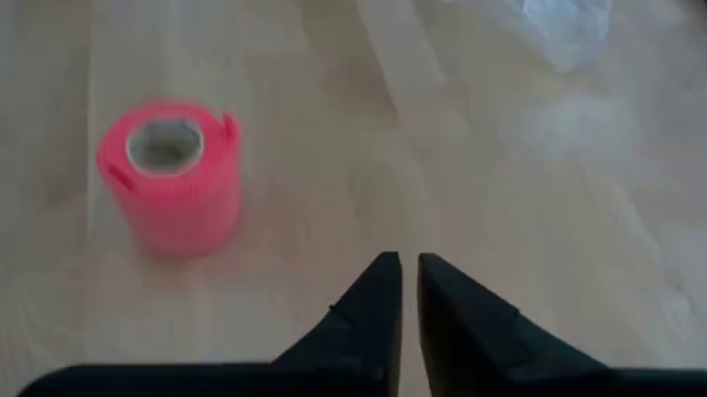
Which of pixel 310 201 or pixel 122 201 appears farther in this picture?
pixel 310 201

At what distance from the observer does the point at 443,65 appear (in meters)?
0.319

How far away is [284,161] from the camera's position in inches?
10.12

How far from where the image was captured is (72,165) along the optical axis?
0.768ft

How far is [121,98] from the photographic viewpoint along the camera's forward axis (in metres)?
0.260

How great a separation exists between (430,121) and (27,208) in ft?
0.723

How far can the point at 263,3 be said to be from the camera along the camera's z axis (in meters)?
0.320

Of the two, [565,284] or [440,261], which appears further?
[565,284]

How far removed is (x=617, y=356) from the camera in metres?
0.230

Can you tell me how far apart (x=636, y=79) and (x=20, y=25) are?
0.421 meters

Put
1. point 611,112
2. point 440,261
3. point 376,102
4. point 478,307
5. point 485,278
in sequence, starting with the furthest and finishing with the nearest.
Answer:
point 611,112, point 376,102, point 485,278, point 440,261, point 478,307

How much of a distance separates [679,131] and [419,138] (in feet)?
0.655

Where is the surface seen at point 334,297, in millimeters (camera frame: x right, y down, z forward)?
(-9, 47, 222)

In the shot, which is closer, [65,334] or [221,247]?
[65,334]

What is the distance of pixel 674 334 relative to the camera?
0.793ft

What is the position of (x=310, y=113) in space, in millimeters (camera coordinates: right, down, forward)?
(-25, -50, 277)

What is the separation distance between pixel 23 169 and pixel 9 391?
10.5 cm

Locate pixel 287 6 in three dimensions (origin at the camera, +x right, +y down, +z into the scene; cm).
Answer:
(-4.6, -13.4, 32.2)

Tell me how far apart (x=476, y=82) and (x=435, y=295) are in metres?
0.260

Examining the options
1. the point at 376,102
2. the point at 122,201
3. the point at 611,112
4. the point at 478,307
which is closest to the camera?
the point at 478,307

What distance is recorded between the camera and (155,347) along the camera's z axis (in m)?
0.197

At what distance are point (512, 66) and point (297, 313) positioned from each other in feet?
0.770

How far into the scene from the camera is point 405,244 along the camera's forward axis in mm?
244
